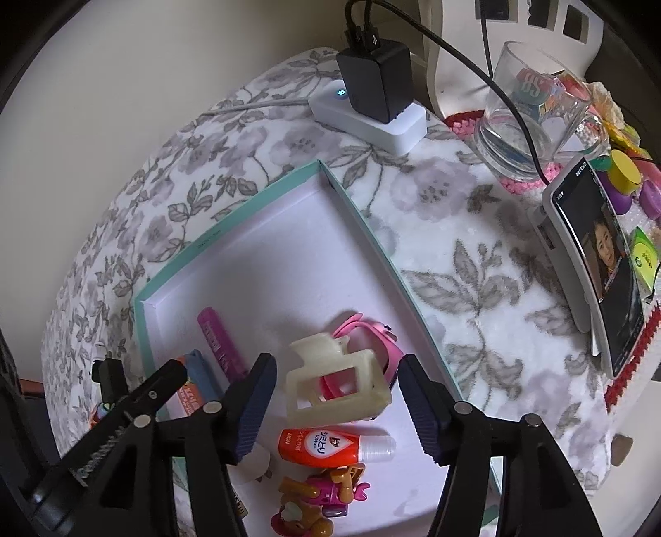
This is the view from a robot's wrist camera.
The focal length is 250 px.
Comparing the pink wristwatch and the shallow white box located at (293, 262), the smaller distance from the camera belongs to the pink wristwatch.
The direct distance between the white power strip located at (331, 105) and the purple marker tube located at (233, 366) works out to 24cm.
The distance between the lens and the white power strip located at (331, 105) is 19cm.
